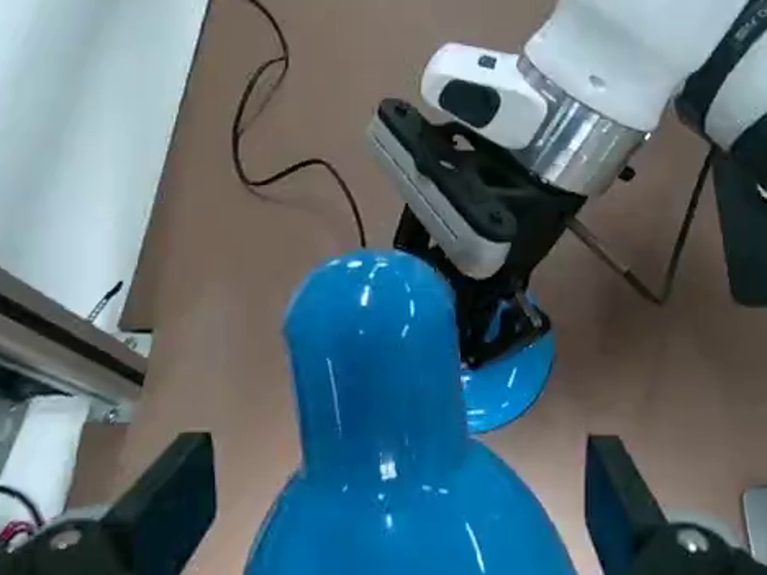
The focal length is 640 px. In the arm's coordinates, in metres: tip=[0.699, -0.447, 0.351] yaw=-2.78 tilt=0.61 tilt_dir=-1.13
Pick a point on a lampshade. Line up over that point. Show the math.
Lampshade: pixel (403, 492)
Going straight down, the gripper lands at: (403, 444)
Error right in the image ~ 0.001 m
Error up in the image ~ -0.011 m
Image right, in the arm's axes = (cos(yaw), sin(yaw)) = (cos(-2.78), sin(-2.78)) = (-0.935, -0.354)
Image up, in the arm's axes = (-sin(yaw), cos(yaw)) = (0.354, -0.935)
Move = error right * image right + error up * image up = 0.001 * (-0.935, -0.354) + (-0.011) * (0.354, -0.935) = (-0.005, 0.010) m
Goal = tip + move = (0.699, -0.447) + (-0.005, 0.010) = (0.694, -0.437) m
Length of the move = sqrt((-0.005)**2 + 0.010**2) = 0.011 m
Lined up to begin with (within 0.02 m)? 0.011 < 0.02, so yes
